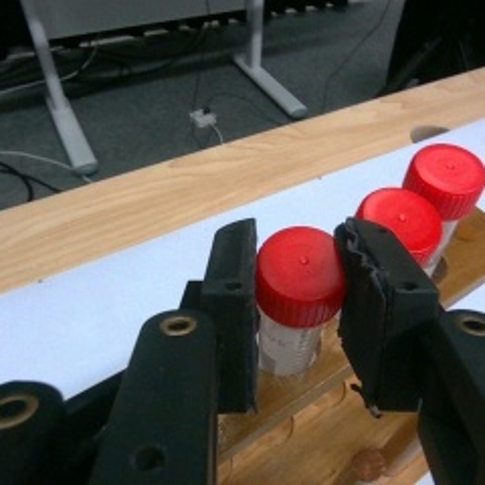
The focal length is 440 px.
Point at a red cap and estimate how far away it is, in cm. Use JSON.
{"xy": [298, 267], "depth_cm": 8.4}
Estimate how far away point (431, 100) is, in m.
0.459
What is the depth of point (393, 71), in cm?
144.1
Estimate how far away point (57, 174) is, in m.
1.285
